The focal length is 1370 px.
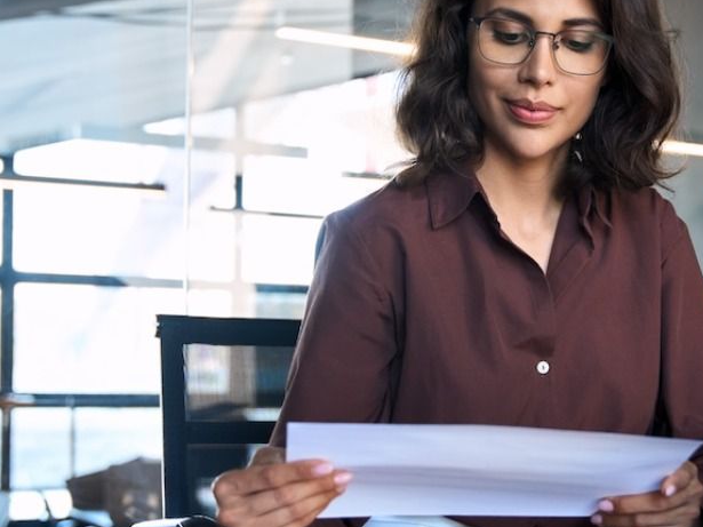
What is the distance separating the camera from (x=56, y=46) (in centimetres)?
395

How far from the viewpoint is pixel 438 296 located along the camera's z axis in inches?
67.9

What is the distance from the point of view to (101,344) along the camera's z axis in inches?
156

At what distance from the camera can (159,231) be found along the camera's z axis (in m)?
4.06

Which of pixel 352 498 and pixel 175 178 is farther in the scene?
pixel 175 178

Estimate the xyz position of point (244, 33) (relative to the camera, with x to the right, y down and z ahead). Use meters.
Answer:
(-0.33, -0.70, 4.21)

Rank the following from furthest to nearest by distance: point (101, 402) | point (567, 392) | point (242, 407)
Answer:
point (101, 402) > point (242, 407) > point (567, 392)

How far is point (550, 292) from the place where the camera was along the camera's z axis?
176cm

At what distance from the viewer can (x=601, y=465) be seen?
49.7 inches

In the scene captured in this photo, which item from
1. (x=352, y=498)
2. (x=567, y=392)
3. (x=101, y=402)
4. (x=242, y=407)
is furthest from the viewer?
(x=101, y=402)

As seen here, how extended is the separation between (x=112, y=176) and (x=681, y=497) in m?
2.83

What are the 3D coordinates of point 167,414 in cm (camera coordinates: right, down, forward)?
(-28, 23, 214)

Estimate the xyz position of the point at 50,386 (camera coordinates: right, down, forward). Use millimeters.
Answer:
(-832, 342, 3888)

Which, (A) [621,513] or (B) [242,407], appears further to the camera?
(B) [242,407]

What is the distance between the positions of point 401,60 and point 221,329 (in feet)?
1.70

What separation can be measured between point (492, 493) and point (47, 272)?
2.84 m

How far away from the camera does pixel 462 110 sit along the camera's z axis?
1889 mm

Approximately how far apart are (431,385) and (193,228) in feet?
8.17

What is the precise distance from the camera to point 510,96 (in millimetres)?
1784

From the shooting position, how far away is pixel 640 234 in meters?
1.86

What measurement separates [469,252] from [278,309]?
8.13 feet

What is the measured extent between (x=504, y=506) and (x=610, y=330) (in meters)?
0.52

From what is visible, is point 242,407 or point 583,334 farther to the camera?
point 242,407
